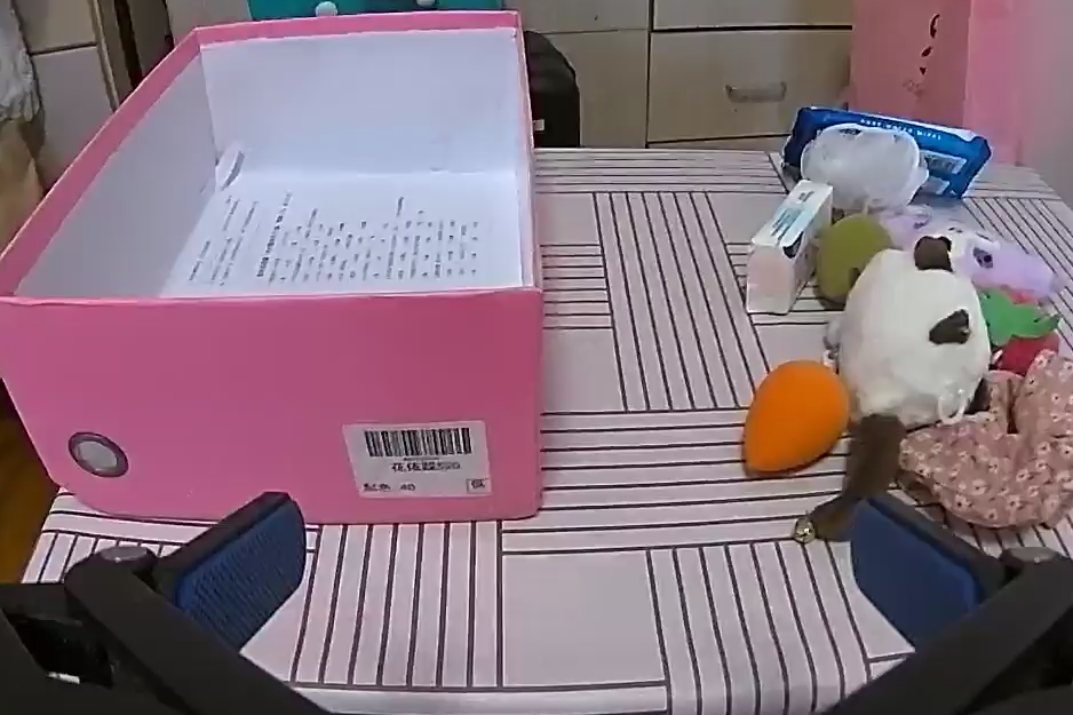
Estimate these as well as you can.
At full length, the box label at (428, 460) measures close to two inches.
From where the picture was taken, the white plush at (891, 366) is about thirteen inches away.
The estimated depth of the pink box at (249, 351) from the camera is ten inches.
The camera sees the box label at (428, 460) at a depth of twelve inches.
